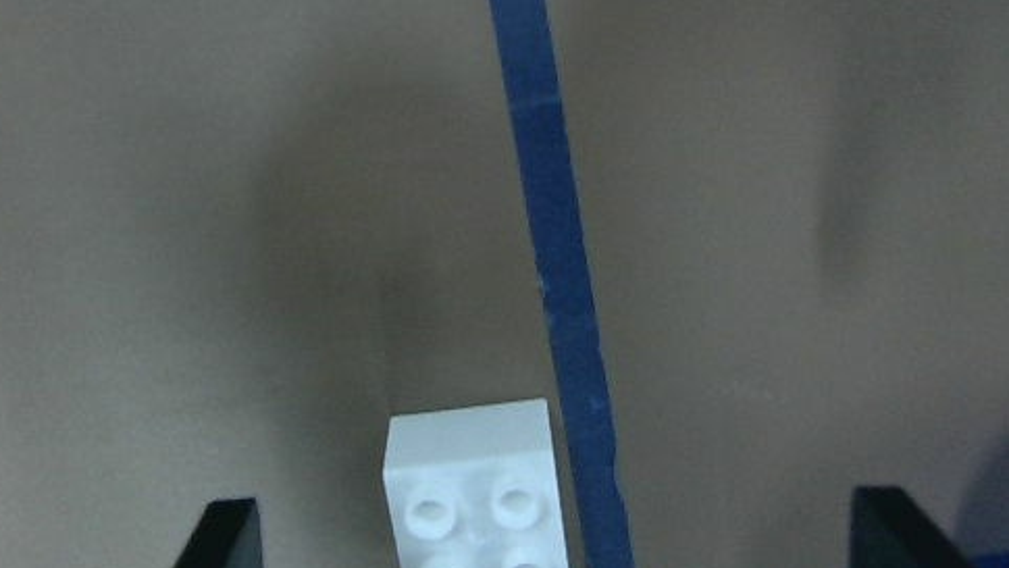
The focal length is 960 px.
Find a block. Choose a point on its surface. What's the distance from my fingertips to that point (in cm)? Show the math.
Where the fingertips would meet: pixel (548, 514), depth ≈ 16.0 cm
Block: pixel (471, 475), depth ≈ 18.2 cm
Forward = object depth - fingertip depth = 18.2 - 16.0 = 2.2 cm
Right of the fingertips ≈ -1.3 cm
Down from the fingertips ≈ 0.0 cm
Straight-line distance = √(forward² + right² + down²) = √(2.2² + (-1.3)² + 0.0²) = 2.6 cm
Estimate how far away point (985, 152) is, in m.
0.183
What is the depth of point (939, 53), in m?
0.177
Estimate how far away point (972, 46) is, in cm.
17.7
